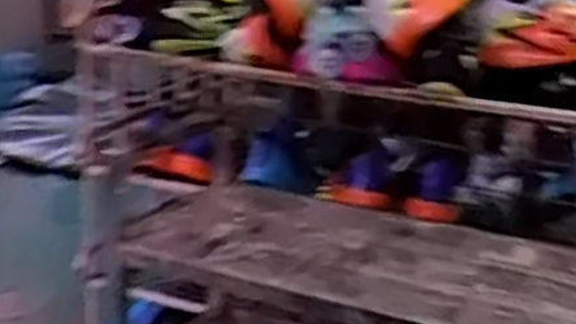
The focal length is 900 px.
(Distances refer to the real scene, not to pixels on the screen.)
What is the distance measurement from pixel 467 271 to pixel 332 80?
370mm

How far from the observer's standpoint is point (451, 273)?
1089 millimetres

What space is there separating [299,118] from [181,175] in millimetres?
335

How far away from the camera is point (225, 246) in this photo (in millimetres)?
1158

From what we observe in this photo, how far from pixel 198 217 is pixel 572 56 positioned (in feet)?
1.83

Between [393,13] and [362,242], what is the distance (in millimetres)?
318

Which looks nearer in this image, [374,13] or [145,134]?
[374,13]

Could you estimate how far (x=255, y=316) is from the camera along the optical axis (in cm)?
137.5

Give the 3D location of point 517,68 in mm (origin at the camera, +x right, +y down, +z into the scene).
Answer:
(317, -130, 1229)

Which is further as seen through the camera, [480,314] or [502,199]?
[502,199]

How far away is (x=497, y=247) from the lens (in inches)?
45.50

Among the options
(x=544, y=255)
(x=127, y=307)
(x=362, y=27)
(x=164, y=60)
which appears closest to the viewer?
(x=544, y=255)

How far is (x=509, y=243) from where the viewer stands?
1.16 meters

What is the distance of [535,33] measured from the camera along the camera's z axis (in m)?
1.22

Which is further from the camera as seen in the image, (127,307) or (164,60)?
(127,307)

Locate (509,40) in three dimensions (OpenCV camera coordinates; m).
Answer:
(0.304, -0.167, 1.219)

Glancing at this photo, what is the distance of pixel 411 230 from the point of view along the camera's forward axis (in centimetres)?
120.3

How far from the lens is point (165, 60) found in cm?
141.1

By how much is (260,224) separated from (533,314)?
40.3cm

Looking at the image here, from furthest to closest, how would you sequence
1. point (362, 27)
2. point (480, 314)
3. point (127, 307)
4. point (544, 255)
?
point (127, 307) > point (362, 27) > point (544, 255) > point (480, 314)

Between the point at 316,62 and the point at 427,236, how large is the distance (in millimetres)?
320

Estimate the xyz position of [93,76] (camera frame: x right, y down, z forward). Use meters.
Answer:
(-0.317, -0.140, 1.470)

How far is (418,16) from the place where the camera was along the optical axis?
1.20m
